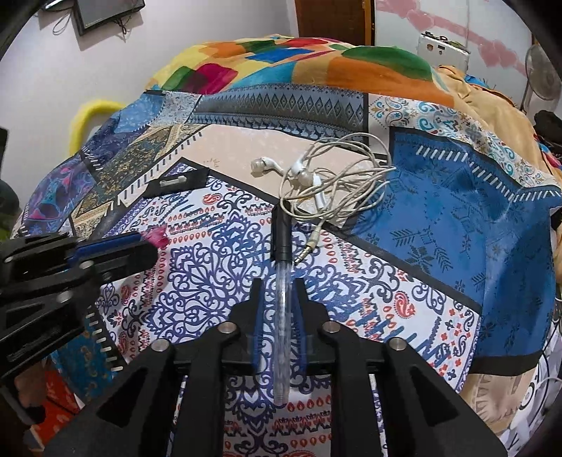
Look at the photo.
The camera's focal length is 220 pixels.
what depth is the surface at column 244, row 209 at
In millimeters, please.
163
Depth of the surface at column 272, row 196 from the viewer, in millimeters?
167
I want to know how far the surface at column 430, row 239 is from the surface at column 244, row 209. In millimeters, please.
141
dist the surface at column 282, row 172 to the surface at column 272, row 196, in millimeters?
26
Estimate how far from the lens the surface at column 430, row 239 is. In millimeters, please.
127
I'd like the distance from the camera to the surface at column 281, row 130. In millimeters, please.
306
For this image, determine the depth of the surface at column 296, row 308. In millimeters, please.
95
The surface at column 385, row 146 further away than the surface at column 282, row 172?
yes
